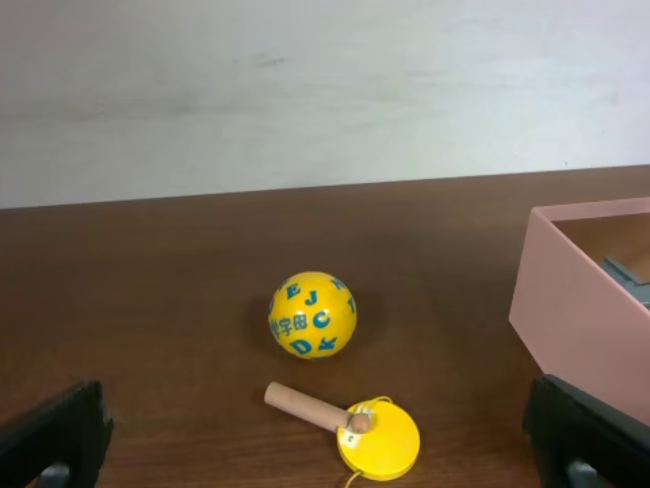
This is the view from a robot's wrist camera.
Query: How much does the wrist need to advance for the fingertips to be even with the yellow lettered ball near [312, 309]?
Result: 0.196 m
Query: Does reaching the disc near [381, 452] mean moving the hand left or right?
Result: right
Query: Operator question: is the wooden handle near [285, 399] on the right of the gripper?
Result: no
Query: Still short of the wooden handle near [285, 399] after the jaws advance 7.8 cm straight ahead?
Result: yes
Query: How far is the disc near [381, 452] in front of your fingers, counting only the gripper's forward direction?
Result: 0.106 m
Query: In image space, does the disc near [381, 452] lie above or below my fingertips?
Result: below
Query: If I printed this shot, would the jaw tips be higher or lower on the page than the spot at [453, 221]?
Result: lower
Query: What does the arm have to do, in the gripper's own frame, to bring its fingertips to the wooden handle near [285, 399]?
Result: 0.023 m left, then 0.144 m down, then 0.143 m forward
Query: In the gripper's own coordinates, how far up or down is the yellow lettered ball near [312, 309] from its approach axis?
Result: 0.111 m down
